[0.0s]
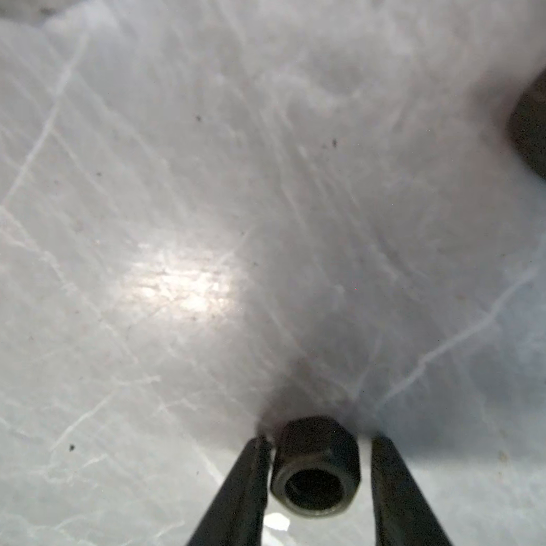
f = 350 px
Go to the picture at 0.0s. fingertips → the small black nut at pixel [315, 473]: 4 millimetres
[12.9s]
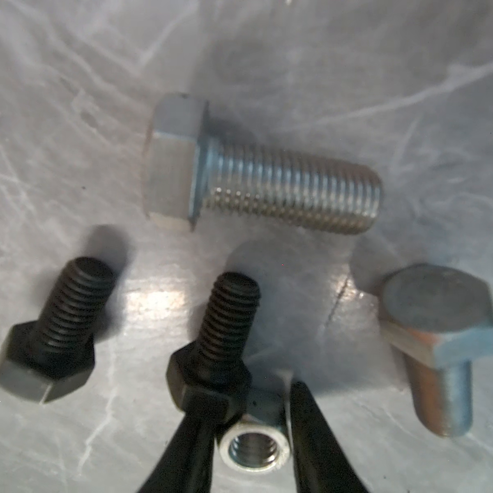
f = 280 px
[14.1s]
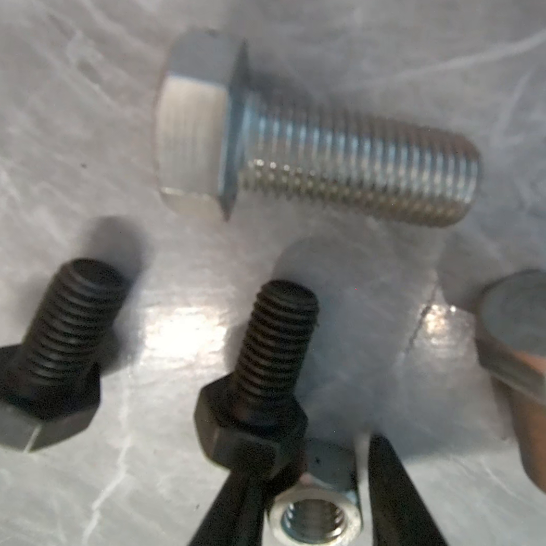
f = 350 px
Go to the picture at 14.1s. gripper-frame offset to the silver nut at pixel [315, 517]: right: 0 millimetres, down: 6 millimetres, back: 11 millimetres
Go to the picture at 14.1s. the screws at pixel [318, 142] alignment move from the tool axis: right: 1 millimetre, up: 78 millimetres
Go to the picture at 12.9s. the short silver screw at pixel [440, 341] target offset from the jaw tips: right: 43 millimetres, up: 41 millimetres, back: 17 millimetres
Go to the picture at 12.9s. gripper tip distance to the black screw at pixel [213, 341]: 34 millimetres
